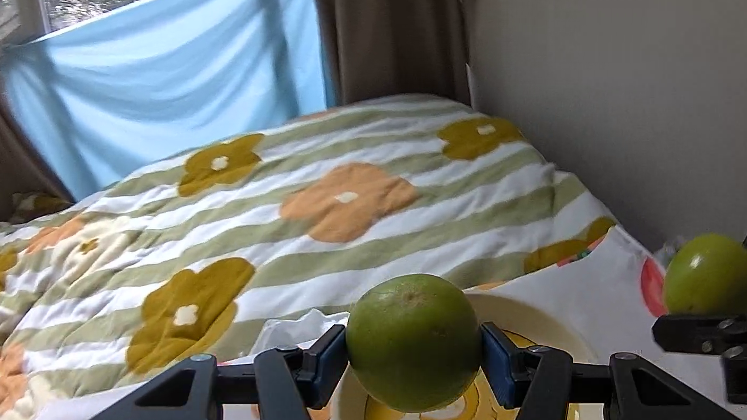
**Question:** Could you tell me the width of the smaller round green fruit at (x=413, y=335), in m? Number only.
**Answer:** 0.045

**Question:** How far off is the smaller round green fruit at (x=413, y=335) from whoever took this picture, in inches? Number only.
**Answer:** 4.8

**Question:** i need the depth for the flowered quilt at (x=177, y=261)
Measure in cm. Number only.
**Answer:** 74.5

